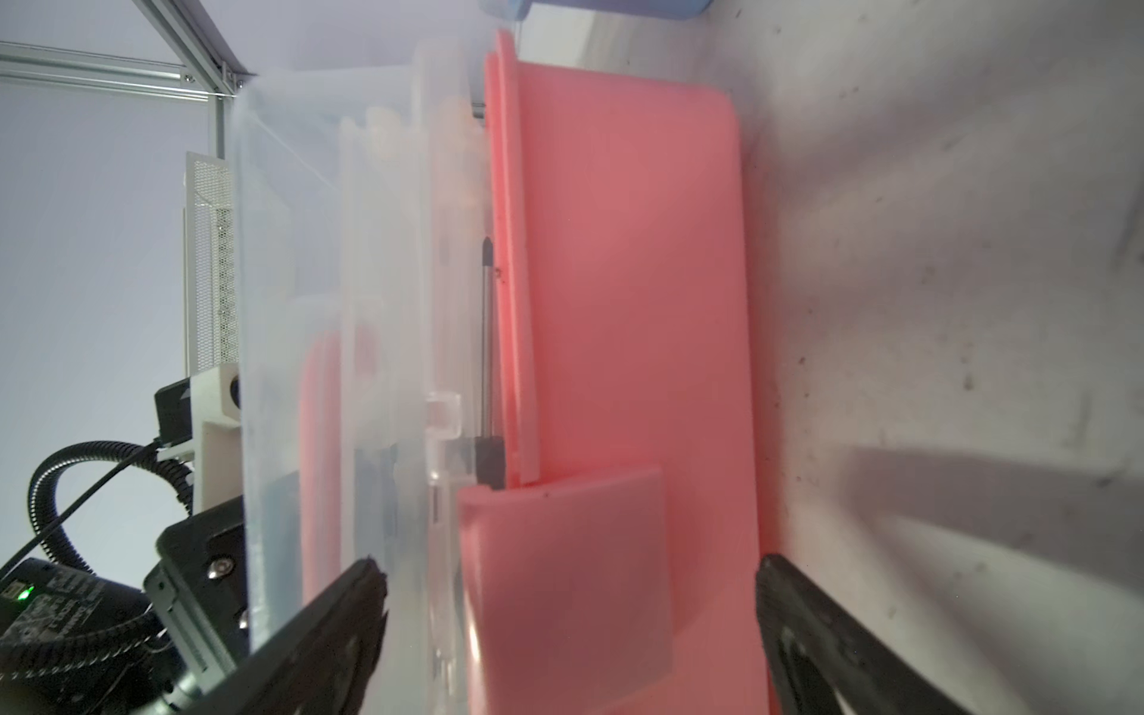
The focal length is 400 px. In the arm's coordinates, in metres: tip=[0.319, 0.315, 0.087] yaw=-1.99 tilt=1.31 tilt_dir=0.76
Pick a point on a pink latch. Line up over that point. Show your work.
Pink latch: at (563, 594)
Where the gripper would land: (616, 571)
Error right in the image: about 0.004 m
Error up in the image: about 0.000 m
Image right, in the arm's axes = (cos(yaw), sin(yaw)) = (cos(-1.99), sin(-1.99)) = (-0.407, -0.913)
Image up, in the arm's axes = (-sin(yaw), cos(yaw)) = (0.913, -0.407)
Move = error right * image right + error up * image up = 0.004 * (-0.407, -0.913) + 0.000 * (0.913, -0.407) = (-0.002, -0.004) m
Target = tip + move = (0.319, 0.315) + (-0.002, -0.004) = (0.317, 0.311) m
Length of the move = sqrt((-0.002)^2 + (-0.004)^2) = 0.004 m
Lined up to begin with (within 0.02 m)? 0.004 < 0.02, so yes
